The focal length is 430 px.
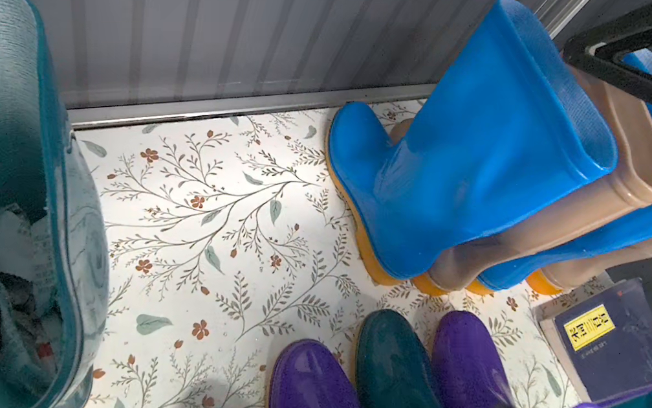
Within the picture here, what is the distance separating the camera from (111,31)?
0.428 meters

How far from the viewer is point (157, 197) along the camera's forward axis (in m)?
0.454

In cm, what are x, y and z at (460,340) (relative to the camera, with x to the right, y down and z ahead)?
(13.8, 13.2, 47.7)

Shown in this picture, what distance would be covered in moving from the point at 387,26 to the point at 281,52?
0.159 m

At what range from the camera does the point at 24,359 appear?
20.8 centimetres

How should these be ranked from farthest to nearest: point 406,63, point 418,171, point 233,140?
point 406,63 → point 233,140 → point 418,171

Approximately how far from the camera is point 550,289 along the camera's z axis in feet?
1.996

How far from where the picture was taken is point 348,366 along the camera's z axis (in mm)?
455

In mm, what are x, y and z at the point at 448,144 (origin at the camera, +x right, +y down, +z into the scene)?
(111, -52, 413)

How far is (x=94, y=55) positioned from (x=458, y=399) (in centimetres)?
49.7

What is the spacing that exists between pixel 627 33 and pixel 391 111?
420 mm

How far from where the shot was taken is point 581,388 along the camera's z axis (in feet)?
1.829

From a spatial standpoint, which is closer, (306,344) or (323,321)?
(306,344)

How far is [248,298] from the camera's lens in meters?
0.444

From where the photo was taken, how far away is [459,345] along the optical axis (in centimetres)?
47.2

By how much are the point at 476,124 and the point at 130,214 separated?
0.342 metres

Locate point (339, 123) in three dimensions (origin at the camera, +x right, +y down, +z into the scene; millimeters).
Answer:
(15, -100, 573)

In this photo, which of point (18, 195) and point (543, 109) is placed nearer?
point (18, 195)

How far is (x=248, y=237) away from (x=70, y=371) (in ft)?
1.132

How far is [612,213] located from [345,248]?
265 mm

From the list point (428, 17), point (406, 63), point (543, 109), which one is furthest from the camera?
point (406, 63)

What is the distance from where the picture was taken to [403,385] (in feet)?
1.336
